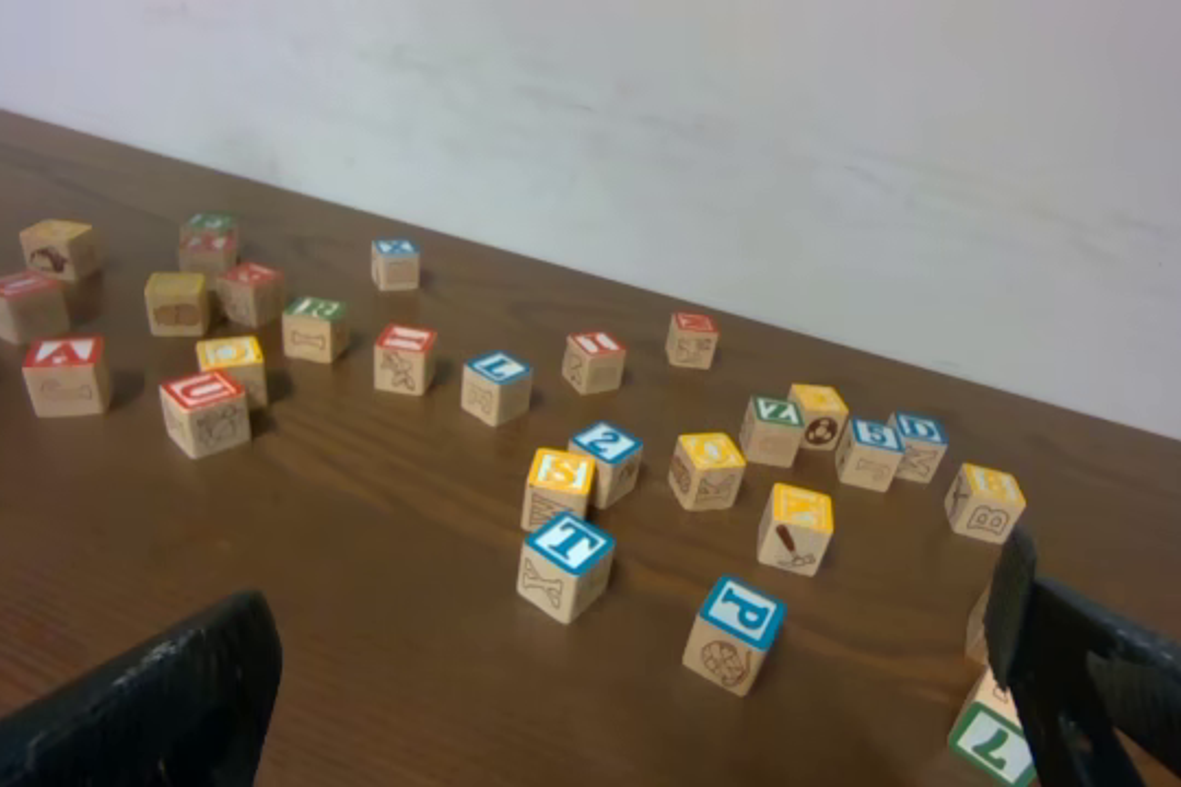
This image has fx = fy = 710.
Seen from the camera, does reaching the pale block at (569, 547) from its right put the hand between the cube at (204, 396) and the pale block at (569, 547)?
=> no
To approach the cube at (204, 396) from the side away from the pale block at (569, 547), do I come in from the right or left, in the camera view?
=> left
